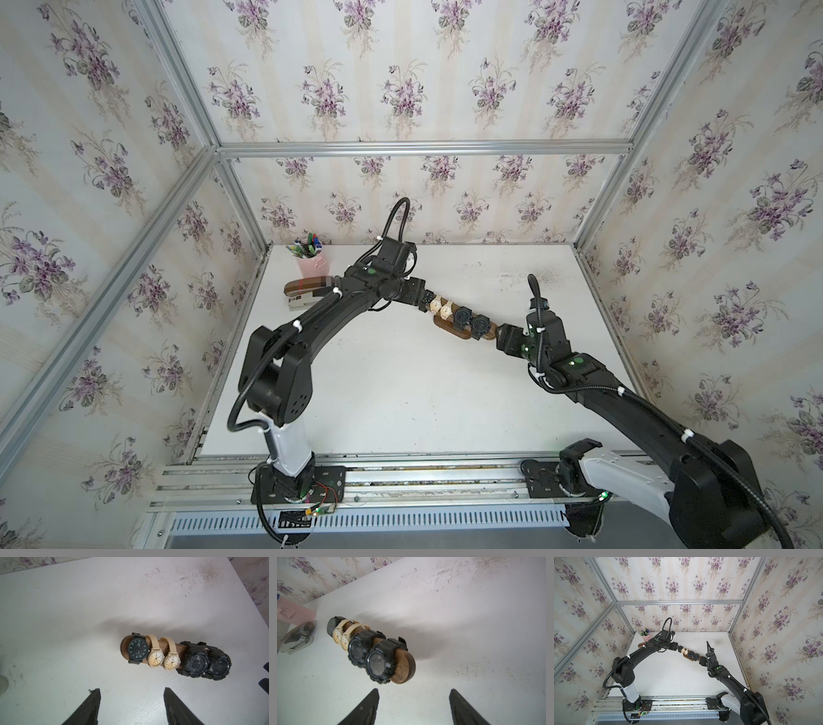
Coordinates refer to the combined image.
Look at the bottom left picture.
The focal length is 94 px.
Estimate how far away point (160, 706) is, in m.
0.25
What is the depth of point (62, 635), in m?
0.24
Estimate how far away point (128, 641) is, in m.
0.18
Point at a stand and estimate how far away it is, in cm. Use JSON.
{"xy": [163, 645], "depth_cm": 19.1}
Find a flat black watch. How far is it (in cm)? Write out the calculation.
Pixel: (138, 650)
Endpoints: (128, 646), (148, 651)
Size in pixels = sqrt((148 - 128)^2 + (651 - 646)^2) = 21 px
Real size: about 4.0 cm
Distance from the camera = focal length * real size / size in pixels = 94 * 4.0 / 21 = 17.9 cm
